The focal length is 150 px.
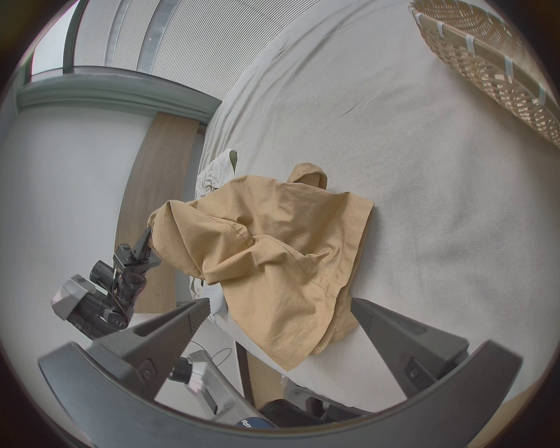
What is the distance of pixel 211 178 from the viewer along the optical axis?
1.789ft

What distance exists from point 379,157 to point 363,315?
0.171 m

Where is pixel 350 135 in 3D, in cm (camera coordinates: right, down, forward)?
(9.9, -12.6, 18.4)

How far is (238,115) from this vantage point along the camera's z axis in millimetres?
530

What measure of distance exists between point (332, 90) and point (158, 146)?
1235 millimetres

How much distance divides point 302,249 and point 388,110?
0.700 feet

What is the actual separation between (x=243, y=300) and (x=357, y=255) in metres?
0.143

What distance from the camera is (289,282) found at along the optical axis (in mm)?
162

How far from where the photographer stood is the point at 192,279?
2.467 ft

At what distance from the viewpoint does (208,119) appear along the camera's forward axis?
1.093 metres

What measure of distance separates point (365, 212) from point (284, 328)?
15.2 centimetres

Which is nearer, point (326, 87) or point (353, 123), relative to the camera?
point (353, 123)

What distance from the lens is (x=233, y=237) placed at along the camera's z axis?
7.79 inches

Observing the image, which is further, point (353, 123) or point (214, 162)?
point (214, 162)

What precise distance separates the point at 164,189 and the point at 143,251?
0.842 meters

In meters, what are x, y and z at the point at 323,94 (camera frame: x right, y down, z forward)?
(0.081, -0.242, 0.223)

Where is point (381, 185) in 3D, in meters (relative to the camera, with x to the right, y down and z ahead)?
(0.117, -0.044, 0.152)

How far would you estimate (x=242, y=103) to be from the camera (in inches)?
20.79

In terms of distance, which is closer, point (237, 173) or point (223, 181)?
point (237, 173)

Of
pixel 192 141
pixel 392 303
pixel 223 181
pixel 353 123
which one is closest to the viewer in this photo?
pixel 392 303

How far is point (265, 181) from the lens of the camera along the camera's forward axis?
22.8cm

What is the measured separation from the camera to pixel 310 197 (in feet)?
0.544

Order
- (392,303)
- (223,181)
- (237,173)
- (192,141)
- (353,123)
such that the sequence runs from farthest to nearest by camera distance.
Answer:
1. (192,141)
2. (223,181)
3. (237,173)
4. (353,123)
5. (392,303)
